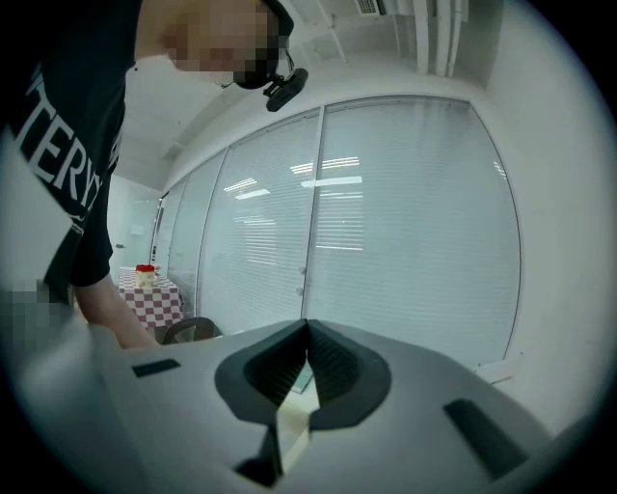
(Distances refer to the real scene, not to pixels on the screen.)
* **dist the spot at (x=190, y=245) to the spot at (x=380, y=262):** 64 inches
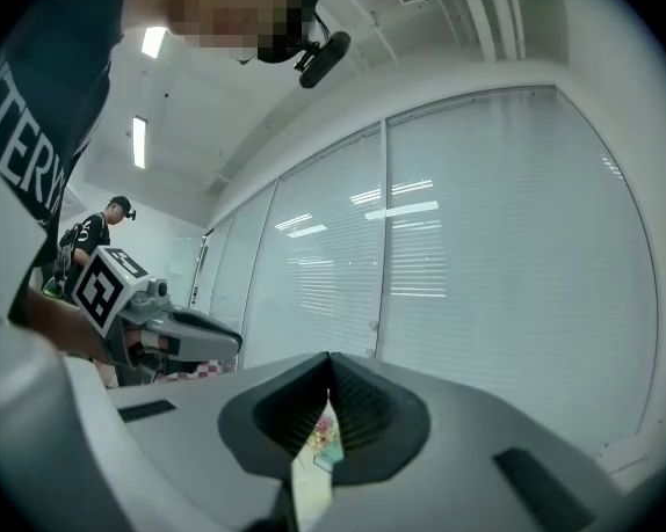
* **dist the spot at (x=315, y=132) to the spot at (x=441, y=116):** 39 inches
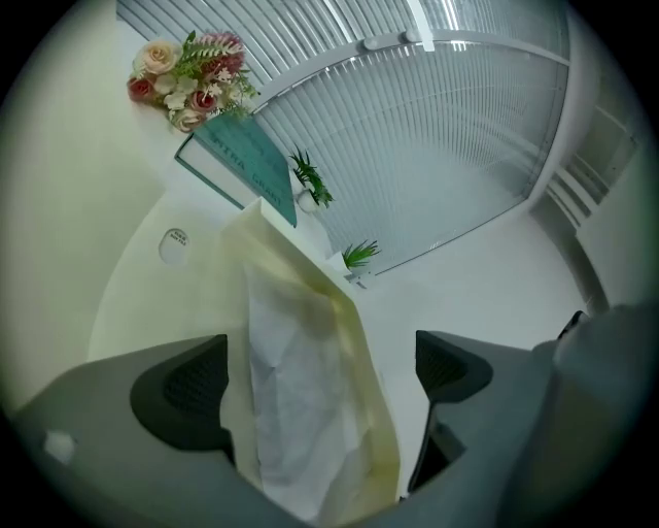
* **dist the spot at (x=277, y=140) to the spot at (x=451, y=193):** 28 inches
